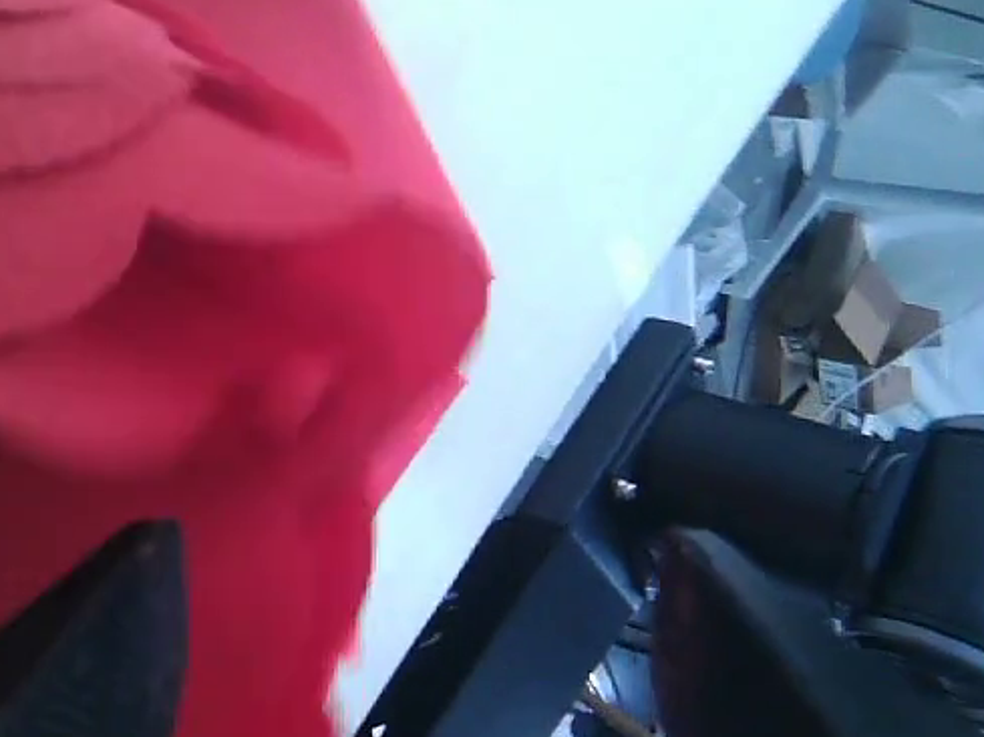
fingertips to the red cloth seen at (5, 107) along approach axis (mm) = 88
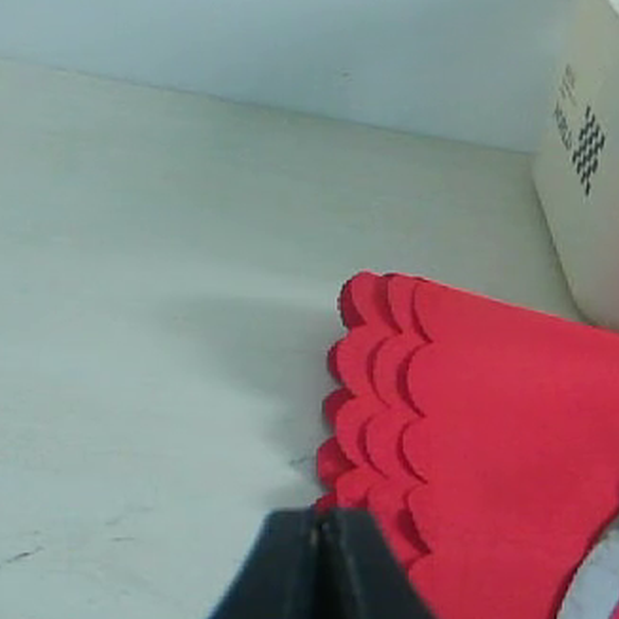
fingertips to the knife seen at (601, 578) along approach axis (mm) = 197
